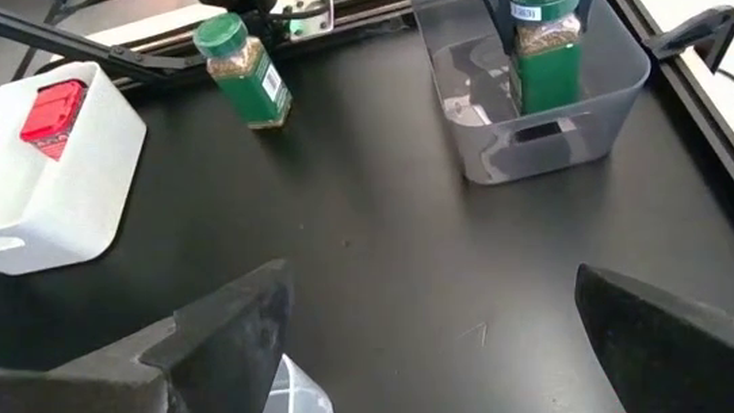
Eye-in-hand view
(1) Report the depth value at the spot at pixel (278,94).
Solution: The camera sees the spot at pixel (278,94) at a depth of 43.8 centimeters.
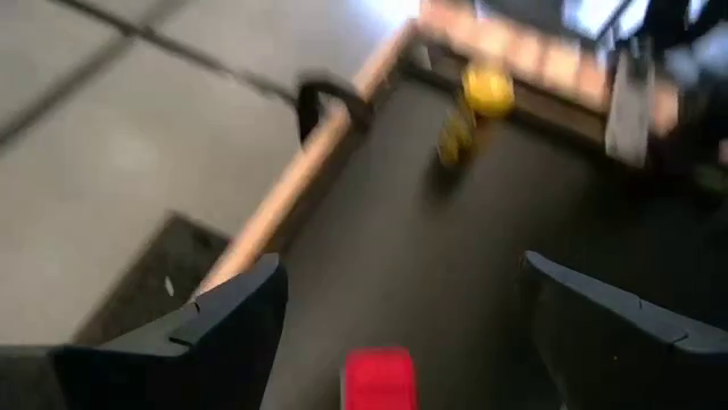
(2) Report the depth value at the spot at pixel (98,215).
Solution: The camera sees the spot at pixel (98,215) at a depth of 125.9 centimeters.
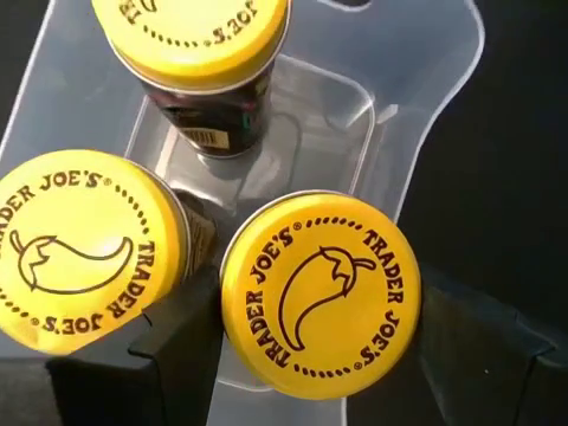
(3) Report the depth value at the spot at pixel (159,215).
Solution: The camera sees the spot at pixel (159,215) at a depth of 8.8 centimeters.
